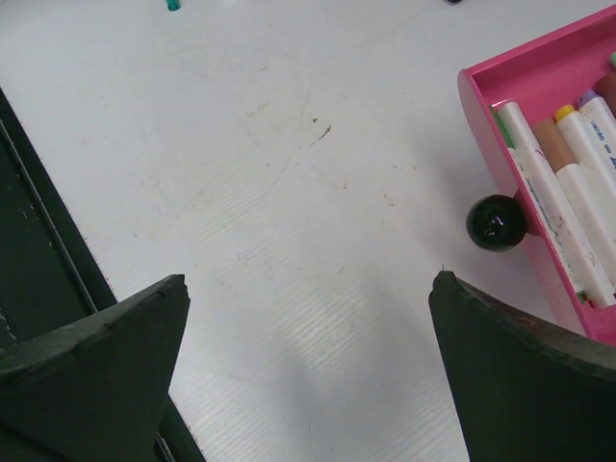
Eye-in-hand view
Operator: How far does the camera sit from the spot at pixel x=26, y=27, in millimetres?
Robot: 457
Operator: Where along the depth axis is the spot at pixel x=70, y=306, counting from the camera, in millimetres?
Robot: 355
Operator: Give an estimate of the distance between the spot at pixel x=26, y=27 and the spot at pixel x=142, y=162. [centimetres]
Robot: 23.1
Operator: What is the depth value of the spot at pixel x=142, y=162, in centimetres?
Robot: 39.0
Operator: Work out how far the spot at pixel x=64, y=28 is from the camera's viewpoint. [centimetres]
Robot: 45.0
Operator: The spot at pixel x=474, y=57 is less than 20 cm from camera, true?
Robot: No.
